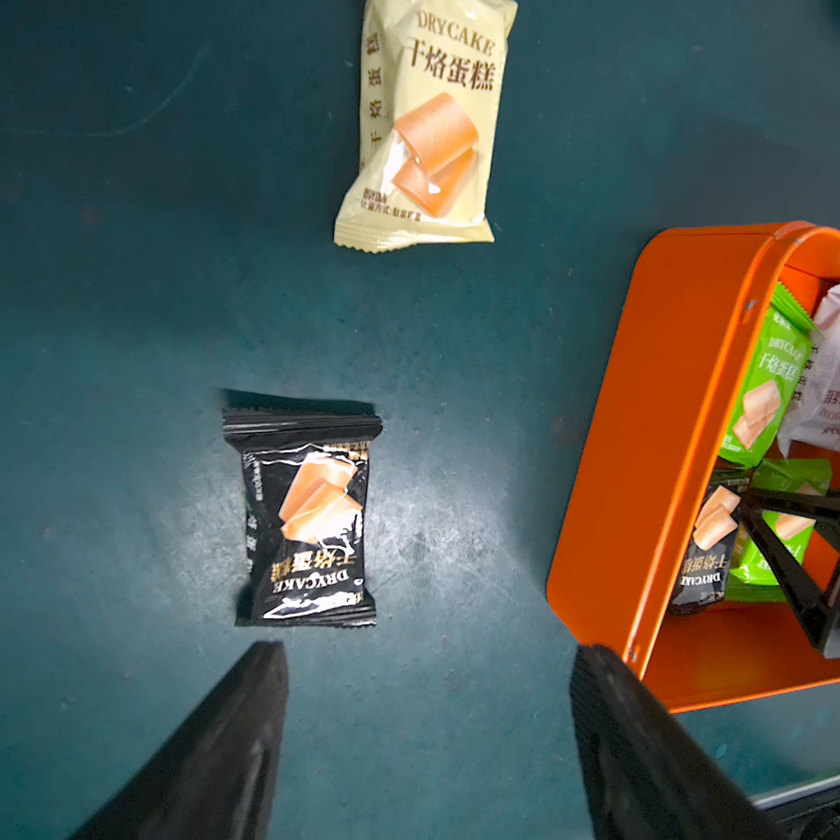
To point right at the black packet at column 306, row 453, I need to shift 4 cm to the left and 1 cm up.
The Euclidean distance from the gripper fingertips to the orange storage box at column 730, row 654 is 22 cm.
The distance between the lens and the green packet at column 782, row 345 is 22 cm.
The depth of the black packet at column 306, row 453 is 16 cm.
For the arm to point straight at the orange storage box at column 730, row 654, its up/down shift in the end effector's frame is 12 cm down.
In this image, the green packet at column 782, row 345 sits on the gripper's right.
